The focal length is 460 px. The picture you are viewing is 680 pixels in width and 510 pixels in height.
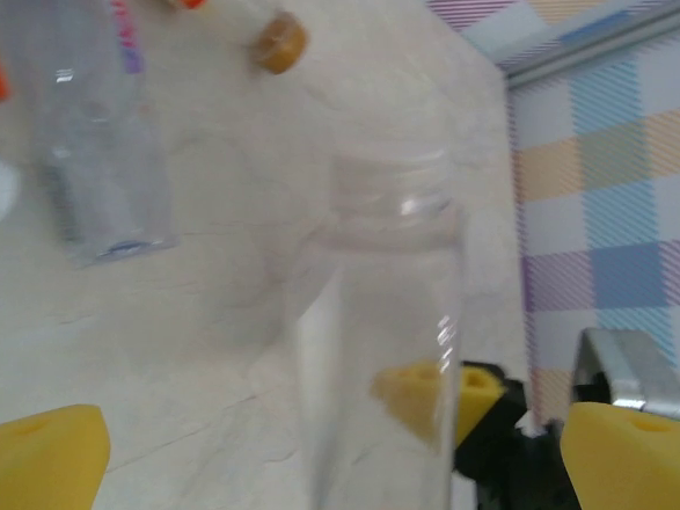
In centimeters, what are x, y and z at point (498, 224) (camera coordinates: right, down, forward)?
(21.7, -4.2, 62.7)

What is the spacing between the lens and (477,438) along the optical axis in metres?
0.232

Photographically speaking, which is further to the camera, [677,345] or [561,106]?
[561,106]

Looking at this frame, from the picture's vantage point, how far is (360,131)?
0.424 m

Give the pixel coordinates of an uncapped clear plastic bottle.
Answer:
(378, 361)

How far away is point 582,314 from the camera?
67.4 centimetres

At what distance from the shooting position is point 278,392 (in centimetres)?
31.8

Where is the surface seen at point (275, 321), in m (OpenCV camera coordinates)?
(-0.046, 0.048, 0.324)

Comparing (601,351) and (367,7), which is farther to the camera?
(367,7)

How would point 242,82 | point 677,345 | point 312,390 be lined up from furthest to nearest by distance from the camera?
point 677,345
point 242,82
point 312,390

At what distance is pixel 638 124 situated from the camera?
2.107 feet

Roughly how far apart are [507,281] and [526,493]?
450 mm

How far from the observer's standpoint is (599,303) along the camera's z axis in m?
0.660

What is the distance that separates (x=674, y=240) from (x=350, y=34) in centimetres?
50.7

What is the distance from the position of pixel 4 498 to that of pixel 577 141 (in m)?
0.781

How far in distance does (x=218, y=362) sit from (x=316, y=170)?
0.172 metres

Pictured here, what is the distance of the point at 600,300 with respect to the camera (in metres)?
0.659

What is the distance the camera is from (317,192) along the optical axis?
0.371m
